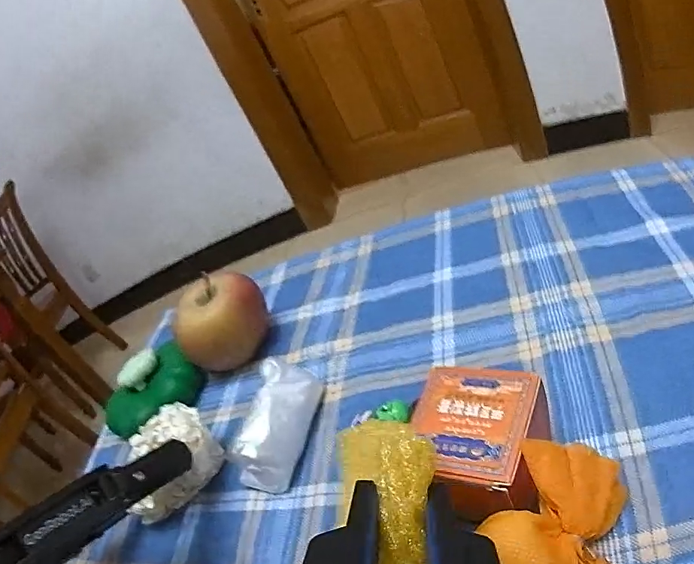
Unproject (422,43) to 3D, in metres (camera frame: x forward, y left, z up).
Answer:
(1.634, -0.259, 0.947)

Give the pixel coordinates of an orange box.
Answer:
(480, 427)

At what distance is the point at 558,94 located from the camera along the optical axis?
1.478 metres

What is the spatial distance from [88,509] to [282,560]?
9.4cm

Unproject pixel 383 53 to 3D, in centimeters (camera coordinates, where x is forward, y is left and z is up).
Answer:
(169.9, -11.4, 92.0)

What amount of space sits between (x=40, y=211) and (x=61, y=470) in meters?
1.208

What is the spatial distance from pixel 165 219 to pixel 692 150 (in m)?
2.104

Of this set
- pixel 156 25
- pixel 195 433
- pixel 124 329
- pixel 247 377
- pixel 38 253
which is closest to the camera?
pixel 195 433

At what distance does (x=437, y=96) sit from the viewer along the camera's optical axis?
5.760 feet

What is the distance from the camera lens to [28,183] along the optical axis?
1.811 meters

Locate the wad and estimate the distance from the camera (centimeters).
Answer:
(201,461), 23.6 centimeters

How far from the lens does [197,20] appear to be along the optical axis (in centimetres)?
141.7

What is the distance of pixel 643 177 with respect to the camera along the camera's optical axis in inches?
12.21

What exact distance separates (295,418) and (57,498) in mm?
131

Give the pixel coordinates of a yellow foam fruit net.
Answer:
[390,507]

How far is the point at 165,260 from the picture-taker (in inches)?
81.02

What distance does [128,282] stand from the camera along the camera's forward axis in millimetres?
2141

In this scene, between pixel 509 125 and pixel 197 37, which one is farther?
pixel 509 125

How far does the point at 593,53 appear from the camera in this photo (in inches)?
53.42

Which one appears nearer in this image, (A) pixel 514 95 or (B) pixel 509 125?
(A) pixel 514 95
